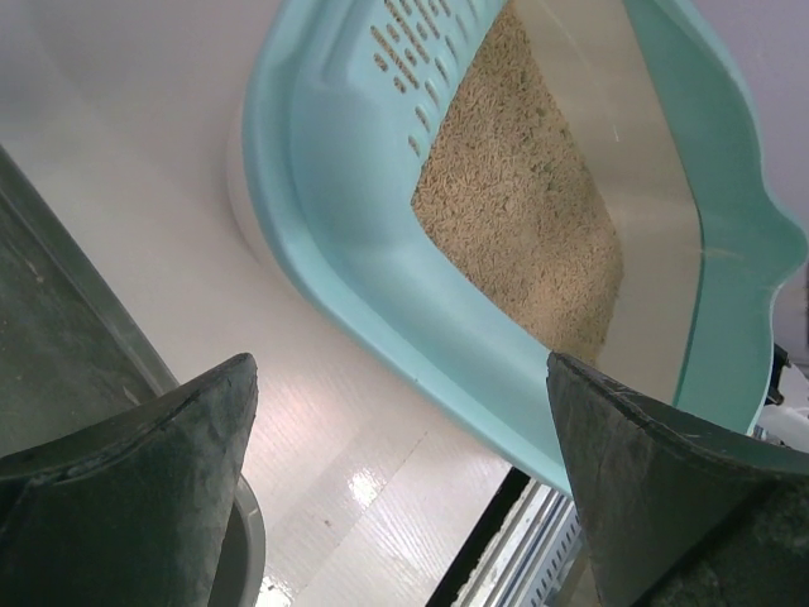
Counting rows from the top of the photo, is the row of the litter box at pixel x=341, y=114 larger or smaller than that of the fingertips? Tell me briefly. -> The row number is smaller for the litter box at pixel x=341, y=114.
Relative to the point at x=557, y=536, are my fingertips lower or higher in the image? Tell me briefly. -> In the image, the fingertips appear higher than the point at x=557, y=536.
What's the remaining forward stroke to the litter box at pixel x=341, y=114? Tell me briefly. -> 9.2cm along the approach axis.
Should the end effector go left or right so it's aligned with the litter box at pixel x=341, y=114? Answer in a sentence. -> It's left for the litter box at pixel x=341, y=114.
